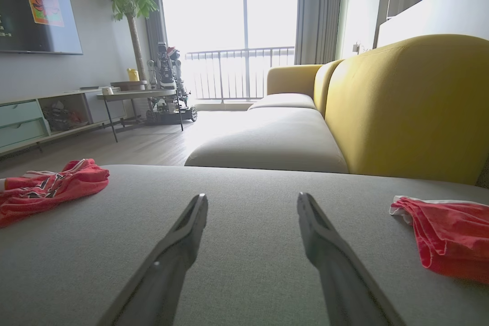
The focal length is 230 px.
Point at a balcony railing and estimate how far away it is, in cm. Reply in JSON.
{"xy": [239, 68], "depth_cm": 365.4}
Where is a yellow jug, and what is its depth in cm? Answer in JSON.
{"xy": [133, 74], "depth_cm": 281.8}
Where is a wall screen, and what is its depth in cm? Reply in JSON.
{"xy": [17, 25], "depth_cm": 180.5}
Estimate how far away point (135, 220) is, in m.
0.358
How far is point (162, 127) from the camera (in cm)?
269.9
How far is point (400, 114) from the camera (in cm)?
53.9
